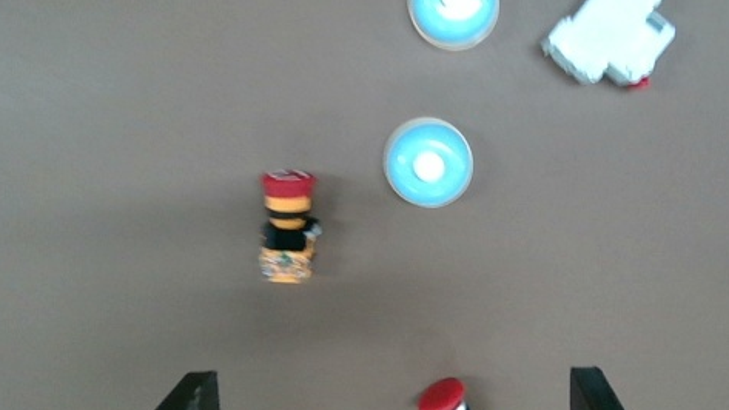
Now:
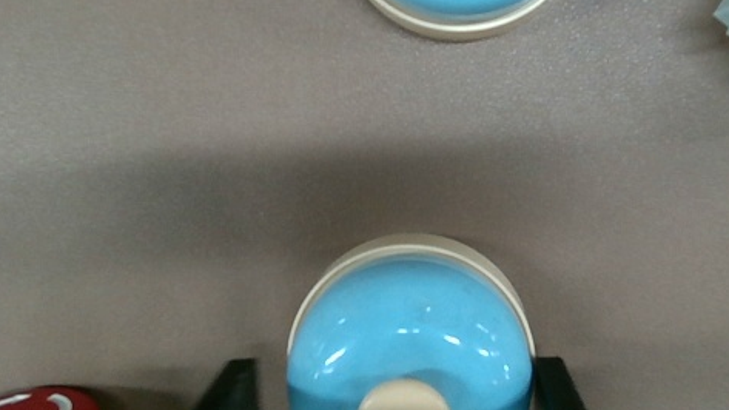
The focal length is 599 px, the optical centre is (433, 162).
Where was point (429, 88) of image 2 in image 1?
[439, 66]
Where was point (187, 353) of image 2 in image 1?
[344, 160]
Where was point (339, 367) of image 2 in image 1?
[409, 149]
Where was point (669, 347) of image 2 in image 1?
[521, 164]
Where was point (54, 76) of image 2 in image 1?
[301, 55]
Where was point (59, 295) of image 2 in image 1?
[297, 136]
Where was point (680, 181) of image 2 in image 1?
[526, 104]
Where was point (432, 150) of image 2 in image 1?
[439, 88]
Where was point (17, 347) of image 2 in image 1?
[279, 156]
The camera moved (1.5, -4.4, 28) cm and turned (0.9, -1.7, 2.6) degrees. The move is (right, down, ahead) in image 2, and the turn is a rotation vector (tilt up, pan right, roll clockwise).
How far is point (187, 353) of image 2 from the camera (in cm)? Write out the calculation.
In image 1: (344, 160)
Lens distortion: small
With the camera's turn undone = (344, 160) rotated by (-0.9, 1.7, -2.6) degrees = (362, 173)
Shift in y = 173 - 353 = -180 px
Pixels from centre = 173 - 162 = 11 px
Depth = (focal length × move down - pixels from centre × move ahead) / shift = (599 × (-4.4) - 11 × 28) / (-180) = (-2635.6 - 308) / (-180) = -2943.6 / (-180) = 16.4 cm
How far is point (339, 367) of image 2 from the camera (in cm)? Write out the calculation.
In image 1: (409, 149)
Lens distortion: small
With the camera's turn undone = (409, 149) rotated by (-0.9, 1.7, -2.6) degrees = (426, 159)
Shift in y = 159 - 367 = -208 px
Pixels from centre = 159 - 162 = -3 px
Depth = (focal length × move down - pixels from centre × move ahead) / shift = (599 × (-4.4) - (-3) × 28) / (-208) = (-2635.6 - (-84)) / (-208) = -2551.6 / (-208) = 12.3 cm
